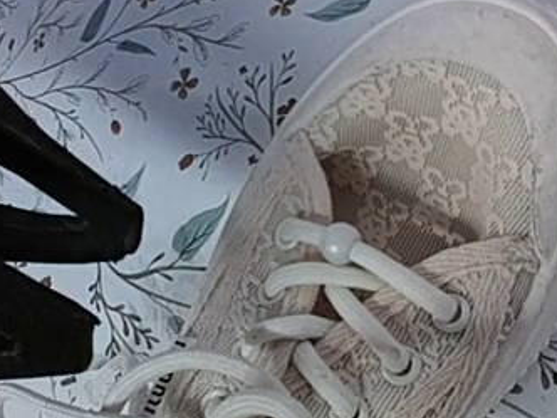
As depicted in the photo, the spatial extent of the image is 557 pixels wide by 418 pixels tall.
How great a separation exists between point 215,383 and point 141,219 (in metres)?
0.045

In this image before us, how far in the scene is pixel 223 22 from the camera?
238 mm

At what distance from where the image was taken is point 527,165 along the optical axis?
0.120 m

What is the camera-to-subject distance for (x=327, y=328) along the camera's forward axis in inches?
5.08

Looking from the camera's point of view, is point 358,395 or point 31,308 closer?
point 31,308

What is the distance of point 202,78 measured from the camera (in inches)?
9.33

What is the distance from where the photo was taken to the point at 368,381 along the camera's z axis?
12.3cm

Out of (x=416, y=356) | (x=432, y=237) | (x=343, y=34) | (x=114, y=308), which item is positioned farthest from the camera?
(x=114, y=308)

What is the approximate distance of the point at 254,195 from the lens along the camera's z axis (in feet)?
0.514

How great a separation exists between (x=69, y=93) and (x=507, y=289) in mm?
241

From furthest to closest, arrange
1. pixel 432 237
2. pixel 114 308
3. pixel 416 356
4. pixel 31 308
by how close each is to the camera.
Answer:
pixel 114 308, pixel 432 237, pixel 416 356, pixel 31 308

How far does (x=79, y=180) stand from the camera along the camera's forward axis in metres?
0.134

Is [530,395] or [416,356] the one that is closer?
[416,356]

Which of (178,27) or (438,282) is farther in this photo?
(178,27)

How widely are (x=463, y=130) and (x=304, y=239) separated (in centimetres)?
4.7

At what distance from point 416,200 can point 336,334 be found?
43mm

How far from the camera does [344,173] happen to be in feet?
0.515

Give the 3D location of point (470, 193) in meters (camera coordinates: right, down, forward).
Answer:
(0.047, -0.003, 0.136)

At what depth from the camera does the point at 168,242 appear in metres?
0.229

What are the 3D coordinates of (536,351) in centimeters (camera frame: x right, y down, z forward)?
(6.5, 3.7, 13.3)

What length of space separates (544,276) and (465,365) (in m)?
0.027

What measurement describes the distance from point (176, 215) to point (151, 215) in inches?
0.54

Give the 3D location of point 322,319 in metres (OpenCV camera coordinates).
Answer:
(0.010, 0.025, 0.130)
